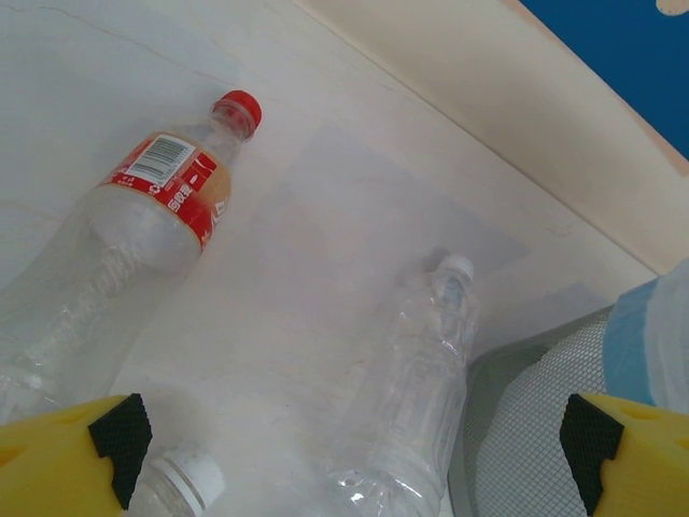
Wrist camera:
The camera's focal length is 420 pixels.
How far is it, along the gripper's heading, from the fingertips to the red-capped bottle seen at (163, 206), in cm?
~12.0 centimeters
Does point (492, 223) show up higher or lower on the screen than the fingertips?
higher
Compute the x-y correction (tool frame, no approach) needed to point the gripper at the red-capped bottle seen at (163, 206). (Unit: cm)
8.8 centimeters left; 0.8 centimeters up
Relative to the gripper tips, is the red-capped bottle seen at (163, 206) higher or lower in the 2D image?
higher
